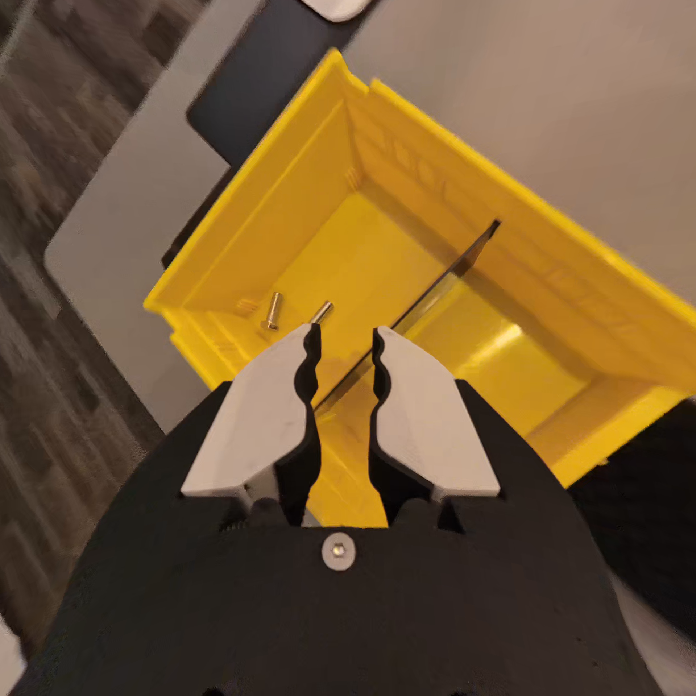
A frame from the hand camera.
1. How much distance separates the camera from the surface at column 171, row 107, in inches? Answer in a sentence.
I'd estimate 13.4 inches.
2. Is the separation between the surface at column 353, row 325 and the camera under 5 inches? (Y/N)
N
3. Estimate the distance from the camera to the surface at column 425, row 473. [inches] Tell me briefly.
2.6 inches, roughly.
